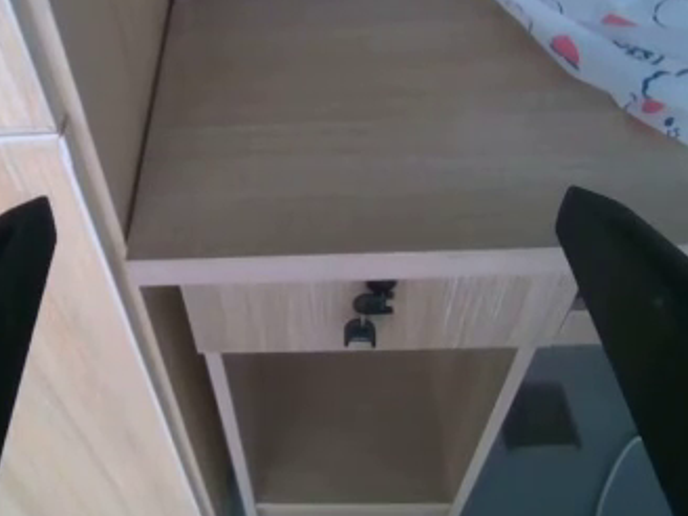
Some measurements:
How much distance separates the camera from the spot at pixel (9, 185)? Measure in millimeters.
Close to 380 millimeters.
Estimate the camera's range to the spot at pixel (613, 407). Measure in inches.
Maybe 44.4 inches.
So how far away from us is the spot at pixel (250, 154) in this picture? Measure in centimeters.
Close to 51.1 centimeters.
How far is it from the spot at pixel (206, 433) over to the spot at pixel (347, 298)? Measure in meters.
Estimated: 0.333 meters.
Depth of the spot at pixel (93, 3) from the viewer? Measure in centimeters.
The depth is 37.9 centimeters.
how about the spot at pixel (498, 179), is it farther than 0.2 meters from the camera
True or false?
True
